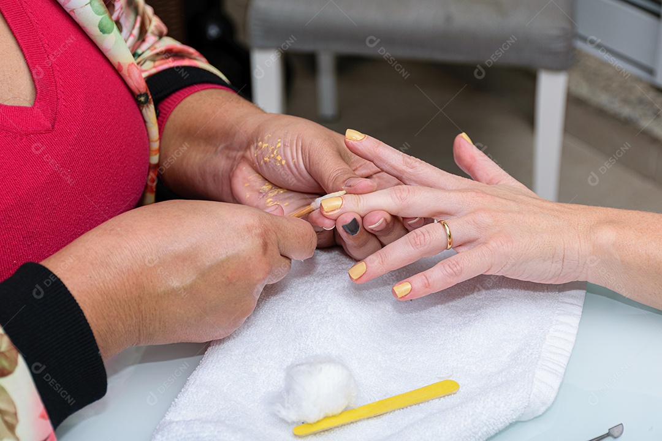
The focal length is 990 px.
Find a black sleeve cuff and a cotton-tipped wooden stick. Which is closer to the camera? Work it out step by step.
Black sleeve cuff: at (180, 81), depth ≈ 77.9 cm
Cotton-tipped wooden stick: at (315, 204), depth ≈ 70.5 cm
Depths: 70.5 < 77.9
Closer to the camera: cotton-tipped wooden stick
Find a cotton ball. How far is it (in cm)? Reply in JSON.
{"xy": [315, 390], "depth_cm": 57.2}
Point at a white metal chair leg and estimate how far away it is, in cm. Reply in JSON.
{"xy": [548, 131], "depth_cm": 124.8}
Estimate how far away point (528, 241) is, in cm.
66.2
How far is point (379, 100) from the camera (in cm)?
174.2
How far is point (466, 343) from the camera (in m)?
0.631
